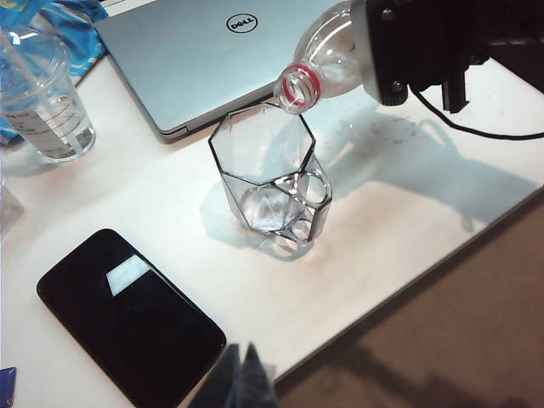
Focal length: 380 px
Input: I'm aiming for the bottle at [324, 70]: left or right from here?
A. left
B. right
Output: B.
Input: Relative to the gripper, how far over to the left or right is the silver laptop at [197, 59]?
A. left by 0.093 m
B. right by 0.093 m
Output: A.
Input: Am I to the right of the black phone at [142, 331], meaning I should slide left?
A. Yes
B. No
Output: A.
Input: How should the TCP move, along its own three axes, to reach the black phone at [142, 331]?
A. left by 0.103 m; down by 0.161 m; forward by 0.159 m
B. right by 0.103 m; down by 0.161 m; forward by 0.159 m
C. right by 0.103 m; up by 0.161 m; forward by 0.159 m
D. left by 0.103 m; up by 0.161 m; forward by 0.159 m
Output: A.
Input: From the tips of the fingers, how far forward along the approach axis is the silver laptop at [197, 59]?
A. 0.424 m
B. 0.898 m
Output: A.
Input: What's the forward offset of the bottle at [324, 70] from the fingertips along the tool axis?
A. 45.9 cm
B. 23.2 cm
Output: B.
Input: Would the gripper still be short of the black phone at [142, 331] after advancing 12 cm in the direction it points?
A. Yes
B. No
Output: A.
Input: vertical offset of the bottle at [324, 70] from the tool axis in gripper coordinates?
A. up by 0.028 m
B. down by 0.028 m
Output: A.
